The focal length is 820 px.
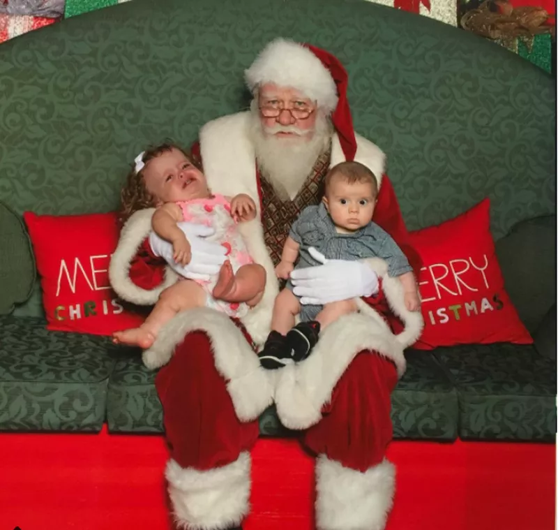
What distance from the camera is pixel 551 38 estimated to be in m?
3.08

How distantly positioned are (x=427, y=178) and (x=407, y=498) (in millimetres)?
1125

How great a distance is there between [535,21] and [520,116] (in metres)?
0.35

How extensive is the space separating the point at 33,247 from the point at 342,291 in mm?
1033

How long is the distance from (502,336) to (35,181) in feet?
5.15

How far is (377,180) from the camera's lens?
8.06ft

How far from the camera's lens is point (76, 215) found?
2.70 metres

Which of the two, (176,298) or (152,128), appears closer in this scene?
(176,298)

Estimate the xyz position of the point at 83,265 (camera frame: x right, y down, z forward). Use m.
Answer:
(-0.60, 0.00, 2.52)

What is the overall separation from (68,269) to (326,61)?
101 centimetres

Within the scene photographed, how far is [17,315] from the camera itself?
8.68 feet

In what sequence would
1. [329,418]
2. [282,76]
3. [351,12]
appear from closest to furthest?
1. [329,418]
2. [282,76]
3. [351,12]

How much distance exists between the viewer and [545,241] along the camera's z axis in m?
2.62

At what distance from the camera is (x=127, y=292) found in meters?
2.31

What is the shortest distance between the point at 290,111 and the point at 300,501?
3.57 feet

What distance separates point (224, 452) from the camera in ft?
6.34

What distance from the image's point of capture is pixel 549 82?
285cm

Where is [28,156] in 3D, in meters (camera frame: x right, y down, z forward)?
(-0.82, -0.36, 2.71)

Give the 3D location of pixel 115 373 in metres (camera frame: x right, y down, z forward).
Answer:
(-0.42, 0.28, 2.13)

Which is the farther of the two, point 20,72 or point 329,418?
point 20,72

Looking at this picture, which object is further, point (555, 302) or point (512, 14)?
point (512, 14)

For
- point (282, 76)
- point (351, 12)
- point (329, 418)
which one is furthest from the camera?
point (351, 12)

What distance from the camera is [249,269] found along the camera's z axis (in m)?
2.28
